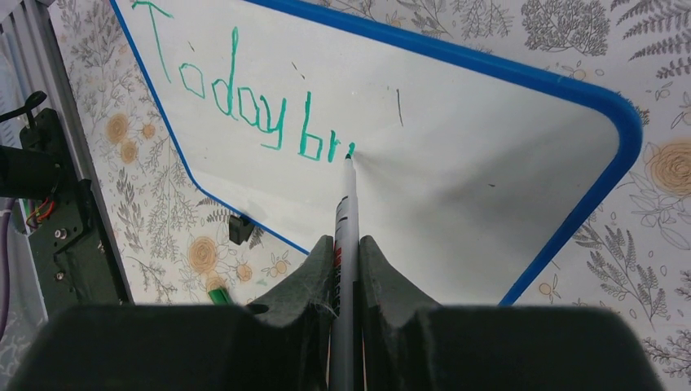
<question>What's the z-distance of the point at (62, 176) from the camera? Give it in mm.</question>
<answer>457 mm</answer>
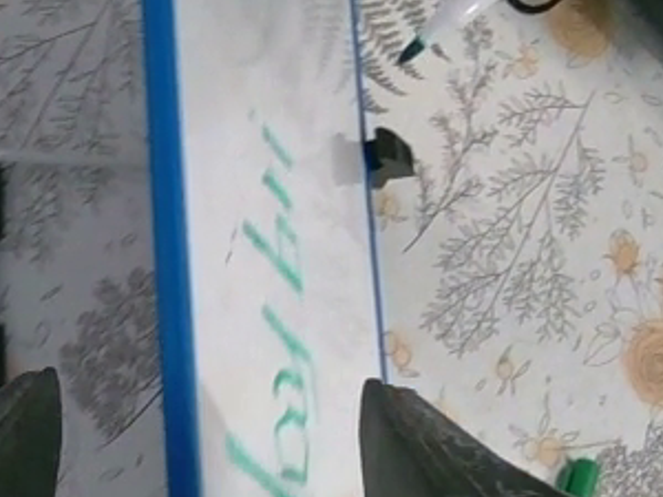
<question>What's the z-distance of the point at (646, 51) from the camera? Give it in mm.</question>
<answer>498 mm</answer>
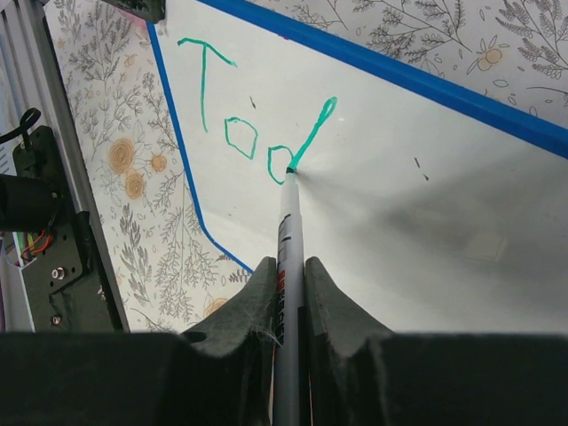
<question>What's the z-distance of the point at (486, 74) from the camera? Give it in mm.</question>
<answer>274 mm</answer>
